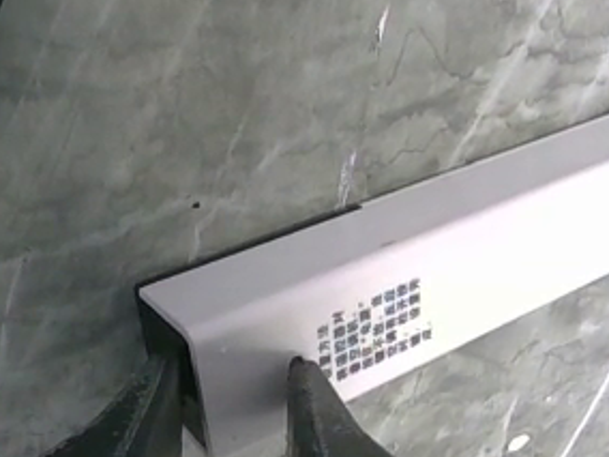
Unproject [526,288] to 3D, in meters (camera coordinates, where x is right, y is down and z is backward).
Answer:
(0.047, 0.013, -0.181)

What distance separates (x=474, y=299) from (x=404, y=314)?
0.063 feet

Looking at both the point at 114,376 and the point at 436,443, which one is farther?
the point at 436,443

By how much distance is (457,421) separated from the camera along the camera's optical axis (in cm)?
22.3

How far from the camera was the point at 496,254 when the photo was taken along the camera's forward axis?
0.172m

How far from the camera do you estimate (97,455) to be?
0.326 ft

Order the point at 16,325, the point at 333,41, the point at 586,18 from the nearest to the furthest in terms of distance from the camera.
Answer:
the point at 16,325 → the point at 333,41 → the point at 586,18

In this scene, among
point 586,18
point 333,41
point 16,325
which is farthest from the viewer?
point 586,18

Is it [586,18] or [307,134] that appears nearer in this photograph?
[307,134]

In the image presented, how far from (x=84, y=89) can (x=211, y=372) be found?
0.051 metres

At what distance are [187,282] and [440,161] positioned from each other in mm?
69

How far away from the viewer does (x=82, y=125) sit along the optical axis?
0.458ft

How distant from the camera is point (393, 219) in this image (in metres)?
0.168

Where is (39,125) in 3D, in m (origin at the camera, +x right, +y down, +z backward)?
(-0.043, -0.017, -0.135)

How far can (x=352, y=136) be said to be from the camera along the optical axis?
173 mm

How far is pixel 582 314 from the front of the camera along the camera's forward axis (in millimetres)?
240

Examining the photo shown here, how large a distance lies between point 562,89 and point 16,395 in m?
0.142

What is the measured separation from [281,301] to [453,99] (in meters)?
0.069

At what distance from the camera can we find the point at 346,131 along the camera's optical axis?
172 mm

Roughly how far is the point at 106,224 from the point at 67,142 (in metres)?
0.016

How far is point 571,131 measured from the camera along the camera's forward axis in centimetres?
20.5

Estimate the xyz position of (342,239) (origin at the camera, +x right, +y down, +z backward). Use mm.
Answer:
(7, 2, -162)

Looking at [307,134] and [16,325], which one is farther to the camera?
[307,134]
